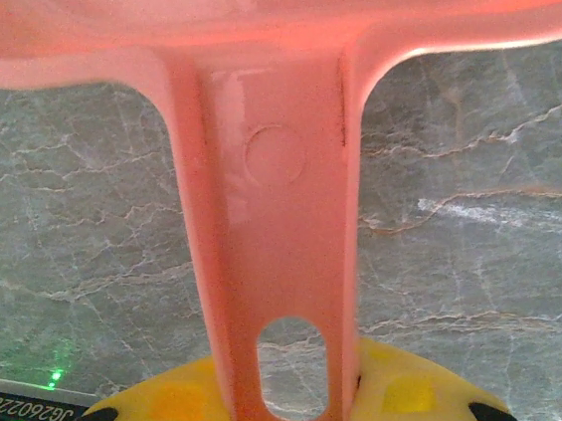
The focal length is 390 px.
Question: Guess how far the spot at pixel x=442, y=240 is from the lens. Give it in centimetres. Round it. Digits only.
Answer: 11

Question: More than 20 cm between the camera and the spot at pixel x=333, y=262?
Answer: no

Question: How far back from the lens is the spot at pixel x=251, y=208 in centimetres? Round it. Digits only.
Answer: 7

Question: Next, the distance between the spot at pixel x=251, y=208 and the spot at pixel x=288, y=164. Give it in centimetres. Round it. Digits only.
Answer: 1

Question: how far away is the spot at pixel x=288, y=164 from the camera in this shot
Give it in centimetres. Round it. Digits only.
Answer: 7

